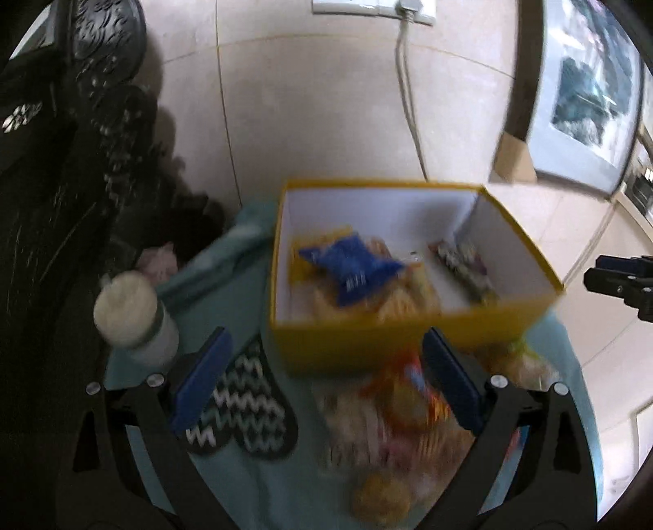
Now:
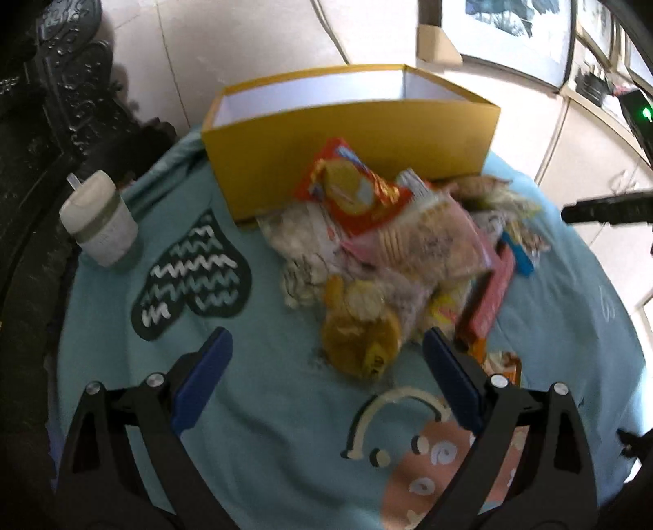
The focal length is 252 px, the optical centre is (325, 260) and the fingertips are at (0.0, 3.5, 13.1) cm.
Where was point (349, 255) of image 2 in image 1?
[390, 454]
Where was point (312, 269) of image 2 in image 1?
[357, 456]
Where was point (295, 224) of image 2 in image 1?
[350, 412]
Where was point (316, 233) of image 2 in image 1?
[367, 427]
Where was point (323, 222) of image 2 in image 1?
[376, 420]
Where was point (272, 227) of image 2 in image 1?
[326, 403]
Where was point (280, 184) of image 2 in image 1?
[341, 362]
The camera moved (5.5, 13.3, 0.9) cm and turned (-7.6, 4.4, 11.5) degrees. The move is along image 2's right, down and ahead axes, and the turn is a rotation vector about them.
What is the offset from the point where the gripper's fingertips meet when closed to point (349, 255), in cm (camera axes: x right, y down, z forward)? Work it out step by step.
Same point in image 1: (390, 454)
Lens distortion: too large to triangulate
Estimated depth ≈ 17.8 cm
Right of the camera = (x - centre x) × depth / focal length = (349 - 325) × 17.8 / 252 = 1.7 cm
Down from the camera = (y - centre y) × depth / focal length = (255 - 260) × 17.8 / 252 = -0.4 cm
Offset = (right, down, depth) - fingertips = (1.7, -0.4, 17.8) - (0.0, 3.5, 13.1) = (1.7, -3.9, 4.7) cm
Between the fingers? no
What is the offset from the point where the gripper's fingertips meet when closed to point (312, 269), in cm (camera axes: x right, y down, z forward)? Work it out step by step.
Same point in image 1: (357, 456)
Lens distortion: too large to triangulate
Estimated depth ≈ 18.3 cm
Right of the camera = (x - centre x) × depth / focal length = (312 - 325) × 18.3 / 252 = -0.9 cm
Down from the camera = (y - centre y) × depth / focal length = (269 - 260) × 18.3 / 252 = 0.7 cm
Offset = (right, down, depth) - fingertips = (-0.9, 0.7, 18.3) - (0.0, 3.5, 13.1) = (-0.9, -2.8, 5.2) cm
Between the fingers? no
